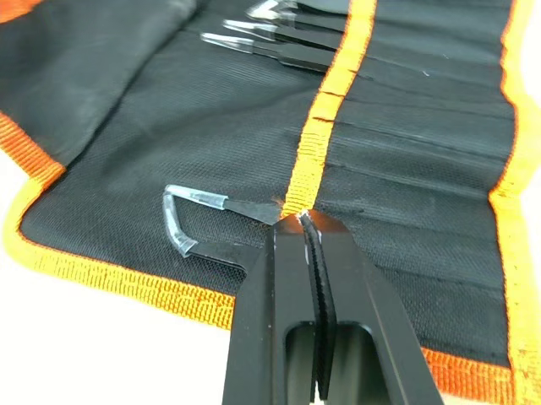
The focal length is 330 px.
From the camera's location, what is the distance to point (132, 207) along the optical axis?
0.368ft

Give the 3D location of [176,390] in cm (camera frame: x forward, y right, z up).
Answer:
(8.8, -2.5, -5.1)

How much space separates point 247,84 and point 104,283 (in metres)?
0.095

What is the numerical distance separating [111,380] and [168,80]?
117 millimetres

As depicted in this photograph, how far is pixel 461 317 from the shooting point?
0.088 metres

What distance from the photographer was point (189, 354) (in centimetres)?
9.1

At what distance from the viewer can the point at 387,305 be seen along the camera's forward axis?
0.061m

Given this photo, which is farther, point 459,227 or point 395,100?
point 395,100

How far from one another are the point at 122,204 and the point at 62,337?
4.4 centimetres

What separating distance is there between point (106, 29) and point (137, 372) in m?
0.153

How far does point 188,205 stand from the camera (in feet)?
0.367

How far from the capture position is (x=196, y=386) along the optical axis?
0.088 meters

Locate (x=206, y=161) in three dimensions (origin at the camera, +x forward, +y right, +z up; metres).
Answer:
(0.120, -0.023, 0.014)

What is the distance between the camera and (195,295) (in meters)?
0.098

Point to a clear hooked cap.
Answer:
(173, 224)

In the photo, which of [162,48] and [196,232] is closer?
[196,232]

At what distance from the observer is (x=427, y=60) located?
5.75 inches

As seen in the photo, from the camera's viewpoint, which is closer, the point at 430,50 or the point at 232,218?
the point at 232,218
